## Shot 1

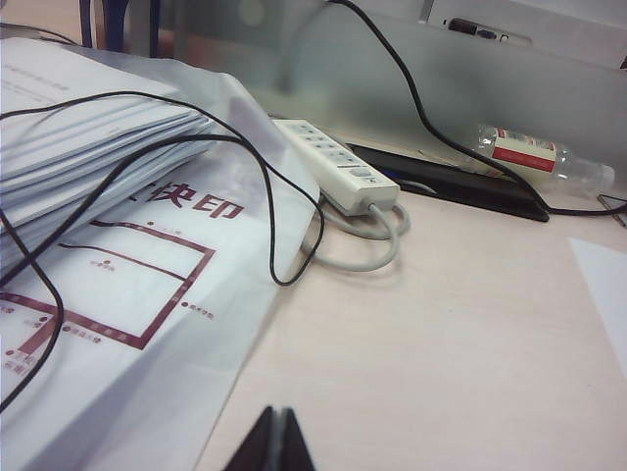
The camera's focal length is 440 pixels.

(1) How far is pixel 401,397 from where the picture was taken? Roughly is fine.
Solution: I'd say 28 centimetres.
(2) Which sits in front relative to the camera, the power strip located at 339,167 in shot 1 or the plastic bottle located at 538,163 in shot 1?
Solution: It looks like the power strip is nearer.
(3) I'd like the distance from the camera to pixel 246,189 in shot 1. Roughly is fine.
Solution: It's roughly 39 centimetres from the lens.
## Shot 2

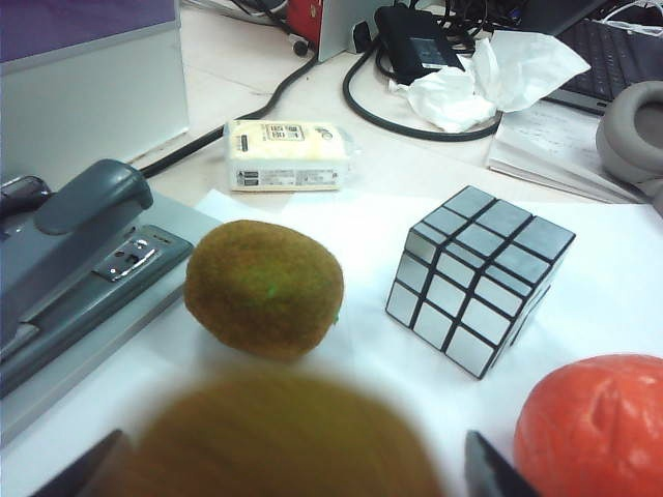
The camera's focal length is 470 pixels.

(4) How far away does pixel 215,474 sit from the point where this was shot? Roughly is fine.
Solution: Approximately 17 centimetres.
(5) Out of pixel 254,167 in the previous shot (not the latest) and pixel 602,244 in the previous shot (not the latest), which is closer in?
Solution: The nearer one is pixel 254,167 in the previous shot (not the latest).
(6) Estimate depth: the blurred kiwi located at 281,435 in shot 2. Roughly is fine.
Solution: I'd say 19 centimetres.
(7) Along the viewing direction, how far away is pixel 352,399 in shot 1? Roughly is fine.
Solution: That's 27 centimetres.
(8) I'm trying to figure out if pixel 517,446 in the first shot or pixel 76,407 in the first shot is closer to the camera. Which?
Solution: Pixel 76,407 in the first shot is closer to the camera.
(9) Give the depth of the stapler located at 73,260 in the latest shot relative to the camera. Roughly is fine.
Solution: The camera is 19 centimetres from the stapler located at 73,260 in the latest shot.
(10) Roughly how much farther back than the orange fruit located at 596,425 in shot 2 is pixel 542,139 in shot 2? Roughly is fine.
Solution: Pixel 542,139 in shot 2 sits 29 centimetres further back.
